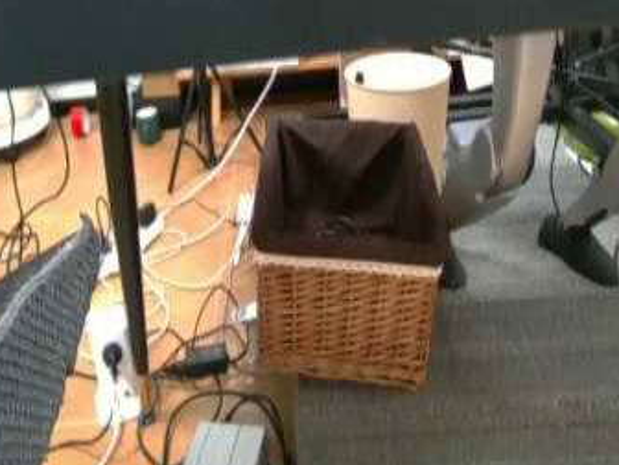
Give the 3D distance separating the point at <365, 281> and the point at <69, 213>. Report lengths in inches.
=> about 51.4 in
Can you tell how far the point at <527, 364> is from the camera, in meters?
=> about 1.076 m
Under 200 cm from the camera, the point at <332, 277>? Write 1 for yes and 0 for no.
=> 1
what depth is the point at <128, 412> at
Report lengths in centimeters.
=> about 119.7 cm
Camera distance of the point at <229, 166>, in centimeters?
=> about 210.5 cm
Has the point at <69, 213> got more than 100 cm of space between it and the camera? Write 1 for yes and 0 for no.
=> 1
